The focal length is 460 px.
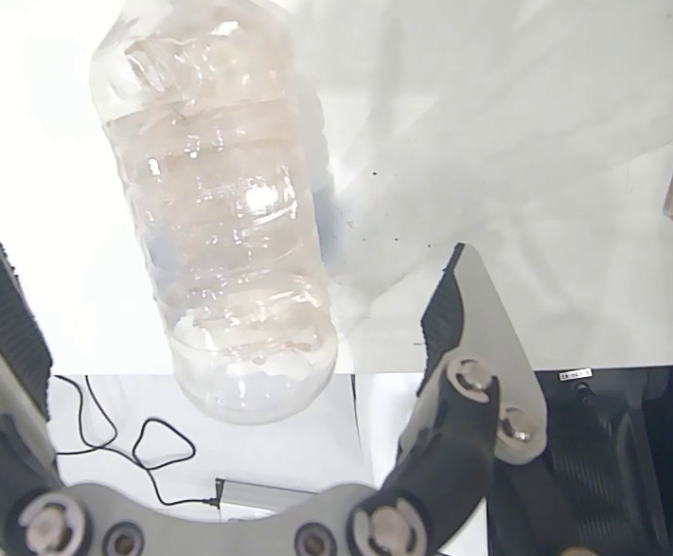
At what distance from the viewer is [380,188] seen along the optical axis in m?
0.19

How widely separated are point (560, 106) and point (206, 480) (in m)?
1.23

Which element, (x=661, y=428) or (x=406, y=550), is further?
(x=661, y=428)

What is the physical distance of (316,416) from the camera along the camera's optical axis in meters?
1.09

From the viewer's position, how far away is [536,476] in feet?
0.30

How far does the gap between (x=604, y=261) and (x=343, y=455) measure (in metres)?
1.02

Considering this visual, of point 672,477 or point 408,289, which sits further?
point 672,477

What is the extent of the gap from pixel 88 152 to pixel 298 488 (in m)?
1.16

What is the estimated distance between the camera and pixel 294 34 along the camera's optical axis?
0.526ft

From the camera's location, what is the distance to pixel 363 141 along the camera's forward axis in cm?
18.3

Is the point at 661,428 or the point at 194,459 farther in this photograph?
the point at 194,459

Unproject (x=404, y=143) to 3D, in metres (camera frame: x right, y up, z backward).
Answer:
(0.027, 0.053, -0.184)

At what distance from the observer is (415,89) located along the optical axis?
17.3 cm

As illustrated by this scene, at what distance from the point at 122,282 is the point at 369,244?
0.396 ft

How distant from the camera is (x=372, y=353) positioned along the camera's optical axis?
0.24m

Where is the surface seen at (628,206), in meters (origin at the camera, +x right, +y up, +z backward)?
(0.113, 0.029, -0.200)

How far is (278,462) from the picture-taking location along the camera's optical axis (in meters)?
1.15
